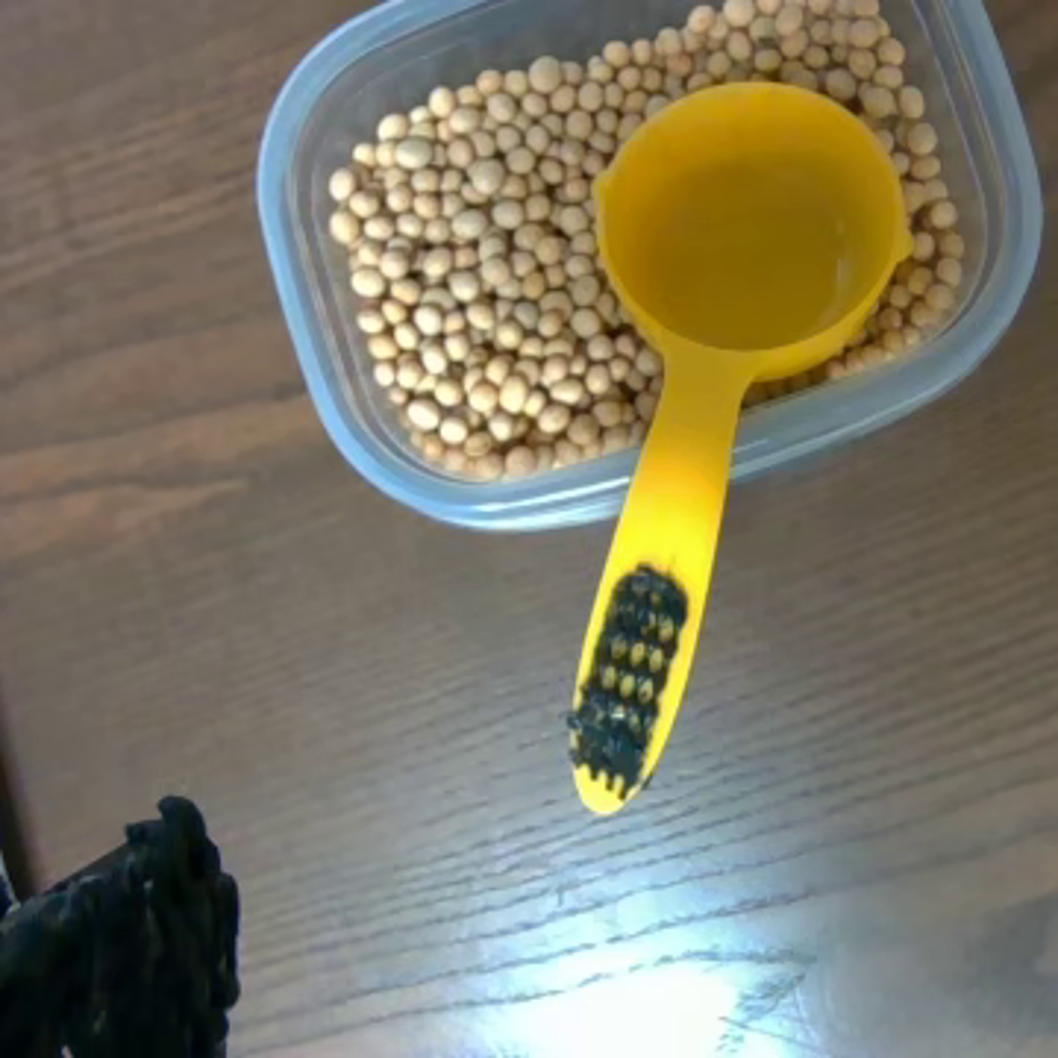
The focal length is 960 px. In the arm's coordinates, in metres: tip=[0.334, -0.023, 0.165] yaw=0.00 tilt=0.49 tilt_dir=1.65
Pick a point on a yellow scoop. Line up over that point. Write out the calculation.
Yellow scoop: at (750, 201)
Going straight down, the gripper lands at: (696, 688)
Gap right in the image ≈ 0.013 m
Gap up in the image ≈ 0.116 m
Image right, in the arm's axes = (cos(yaw), sin(yaw)) = (cos(0.00), sin(0.00)) = (1.000, 0.000)
Image up, in the arm's axes = (-sin(yaw), cos(yaw)) = (0.000, 1.000)
Move = gap right × image right + gap up × image up = 0.013 × (1.000, 0.000) + 0.116 × (0.000, 1.000) = (0.013, 0.116) m
Goal = tip + move = (0.334, -0.023) + (0.013, 0.116) = (0.347, 0.093) m
Length of the move = √(0.013² + 0.116²) = 0.117 m
Lined up already (within 0.02 m)? 0.117 ≥ 0.02, so no
